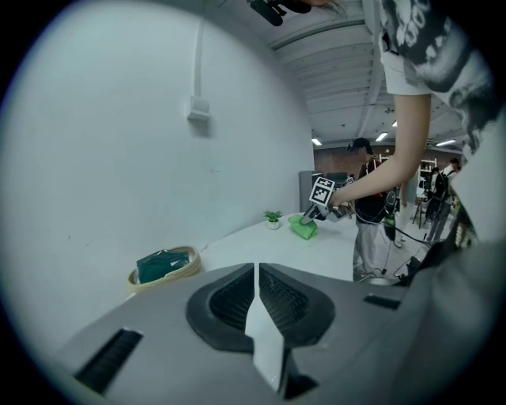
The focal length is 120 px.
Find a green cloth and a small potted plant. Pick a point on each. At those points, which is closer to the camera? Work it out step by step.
Green cloth: pixel (308, 231), depth ≈ 46.8 cm
Small potted plant: pixel (273, 217), depth ≈ 58.1 cm
Compare the depths: 46.8 < 58.1
Closer: green cloth
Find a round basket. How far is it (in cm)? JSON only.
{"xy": [194, 267], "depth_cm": 28.3}
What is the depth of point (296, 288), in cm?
6.1
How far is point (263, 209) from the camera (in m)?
0.806
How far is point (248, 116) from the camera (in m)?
0.638
